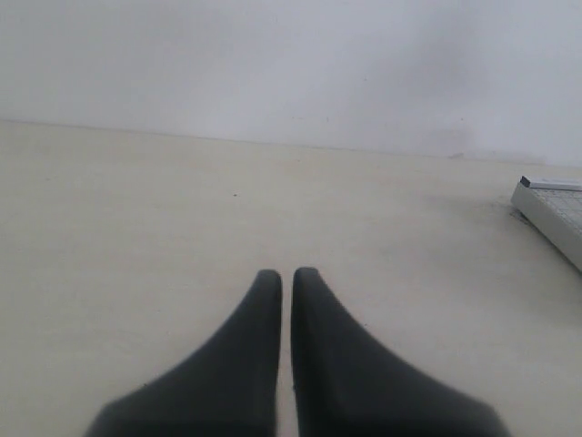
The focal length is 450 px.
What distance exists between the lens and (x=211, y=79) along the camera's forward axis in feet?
2.029

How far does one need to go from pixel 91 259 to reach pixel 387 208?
33.3cm

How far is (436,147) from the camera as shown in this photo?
2.310 ft

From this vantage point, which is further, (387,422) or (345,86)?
(345,86)

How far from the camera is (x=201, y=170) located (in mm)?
569

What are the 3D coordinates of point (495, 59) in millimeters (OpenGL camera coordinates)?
(287, 193, -631)

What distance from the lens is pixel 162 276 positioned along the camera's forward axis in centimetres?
39.0

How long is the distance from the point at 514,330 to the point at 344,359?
0.375m

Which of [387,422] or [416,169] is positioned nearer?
[387,422]

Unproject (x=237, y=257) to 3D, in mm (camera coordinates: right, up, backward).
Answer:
(-49, -56, -426)

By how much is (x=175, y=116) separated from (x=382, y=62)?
0.988ft

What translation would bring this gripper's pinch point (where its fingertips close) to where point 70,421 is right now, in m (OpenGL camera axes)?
(-0.132, -0.102, -0.151)

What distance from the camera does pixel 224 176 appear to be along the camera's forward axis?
565mm

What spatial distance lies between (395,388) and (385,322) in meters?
0.331

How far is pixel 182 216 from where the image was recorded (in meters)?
0.474

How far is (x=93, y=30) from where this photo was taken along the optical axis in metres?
0.571

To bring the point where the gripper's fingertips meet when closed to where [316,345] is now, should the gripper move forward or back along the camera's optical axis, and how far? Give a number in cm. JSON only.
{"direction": "back", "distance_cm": 4.1}

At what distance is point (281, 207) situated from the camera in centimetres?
51.7

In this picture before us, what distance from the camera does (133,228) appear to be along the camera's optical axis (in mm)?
446

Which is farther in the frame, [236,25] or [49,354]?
[236,25]

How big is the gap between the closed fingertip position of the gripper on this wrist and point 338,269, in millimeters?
316

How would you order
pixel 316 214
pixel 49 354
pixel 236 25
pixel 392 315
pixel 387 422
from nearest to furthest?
pixel 387 422
pixel 49 354
pixel 392 315
pixel 316 214
pixel 236 25

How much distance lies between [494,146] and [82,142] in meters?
0.606

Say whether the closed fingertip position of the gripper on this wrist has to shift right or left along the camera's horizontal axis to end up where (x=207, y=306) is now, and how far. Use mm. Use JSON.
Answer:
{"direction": "left", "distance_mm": 68}

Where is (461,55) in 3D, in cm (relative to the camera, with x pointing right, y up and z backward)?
(23.8, 19.8, -62.4)

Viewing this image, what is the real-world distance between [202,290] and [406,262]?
0.674ft

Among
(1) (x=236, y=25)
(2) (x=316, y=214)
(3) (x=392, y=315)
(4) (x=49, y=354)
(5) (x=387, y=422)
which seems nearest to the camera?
(5) (x=387, y=422)
